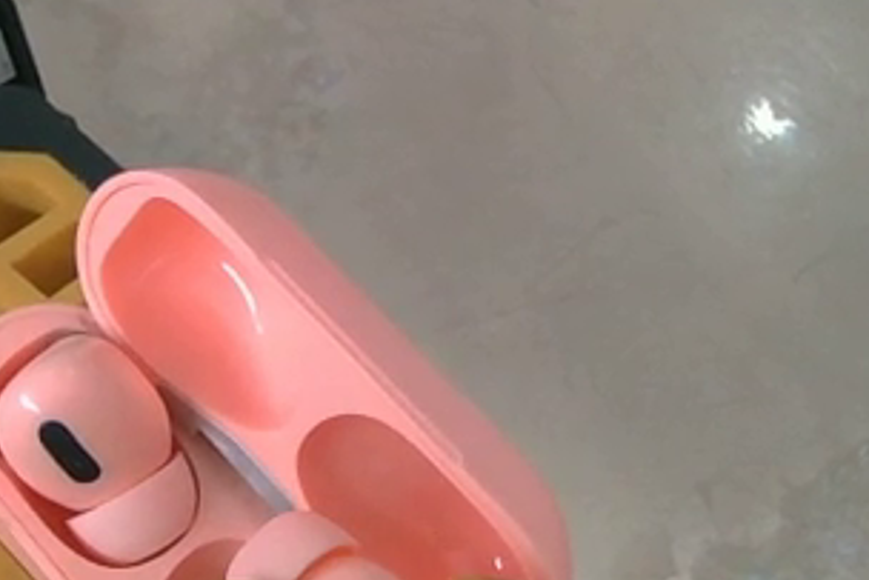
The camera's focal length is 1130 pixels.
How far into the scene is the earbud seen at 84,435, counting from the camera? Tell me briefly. About 103 mm from the camera.
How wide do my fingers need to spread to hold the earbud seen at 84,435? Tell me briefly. Around 13 mm, I'd say.
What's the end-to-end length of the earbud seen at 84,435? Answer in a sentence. My estimate is 22 mm.
